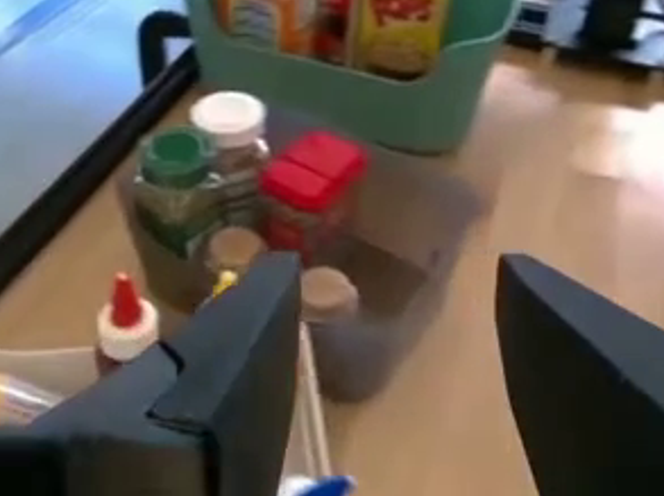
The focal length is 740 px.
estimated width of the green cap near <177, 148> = 38 millimeters
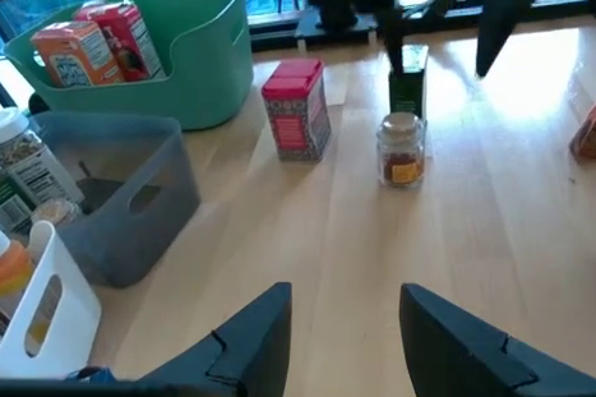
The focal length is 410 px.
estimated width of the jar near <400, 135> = 38 millimeters
